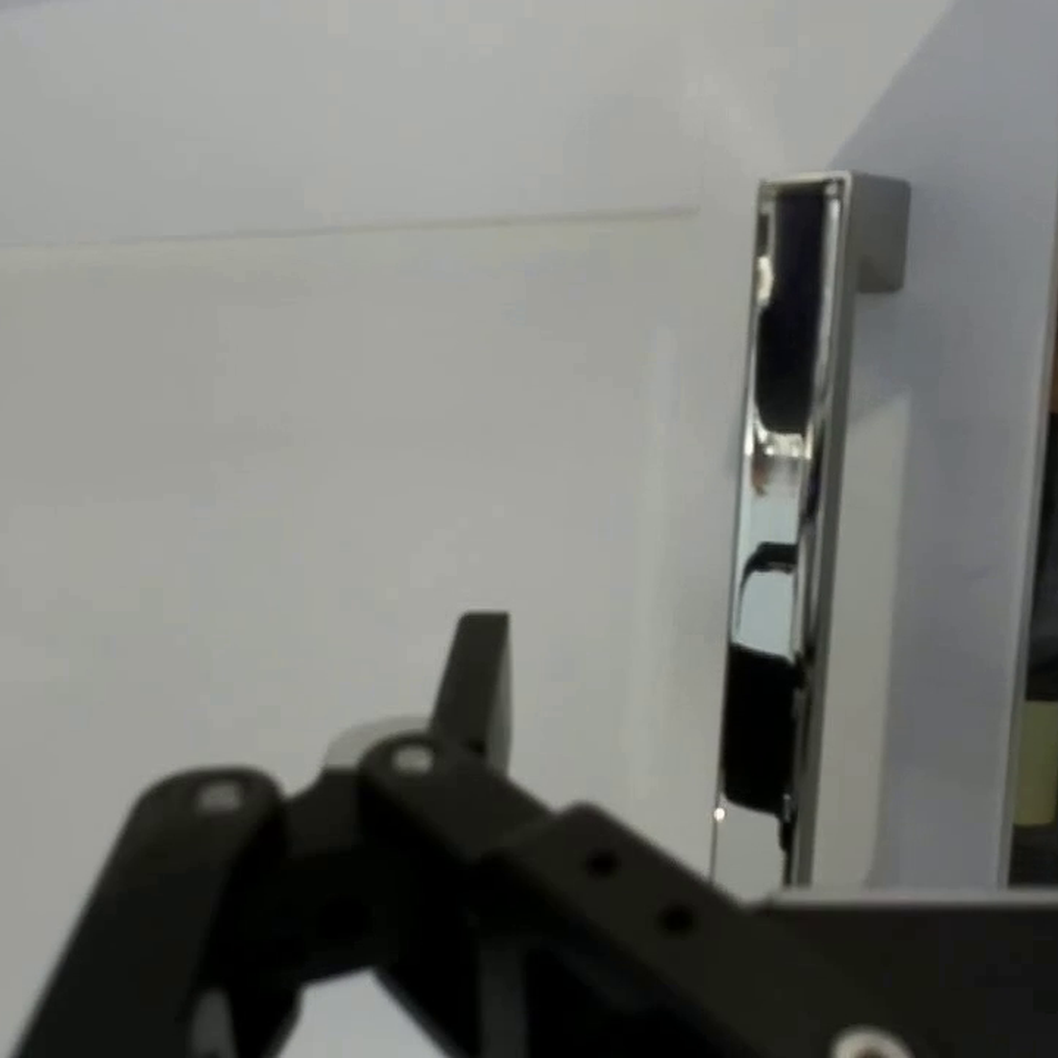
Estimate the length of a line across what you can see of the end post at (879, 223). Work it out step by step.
Actual size ≈ 1.7 cm
Edge pixels: (879, 175), (879, 293)
Apparent size = 293 − 175 = 118 px
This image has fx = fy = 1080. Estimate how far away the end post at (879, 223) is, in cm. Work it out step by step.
Depth = focal length × actual size / apparent size = 1080 × 1.7 / 118 = 15.6 cm
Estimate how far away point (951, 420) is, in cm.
16.9
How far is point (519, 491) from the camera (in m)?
0.208
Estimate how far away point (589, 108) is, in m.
0.198
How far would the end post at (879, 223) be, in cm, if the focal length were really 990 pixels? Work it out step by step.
Depth = focal length × actual size / apparent size = 990 × 1.7 / 118 = 14.3 cm
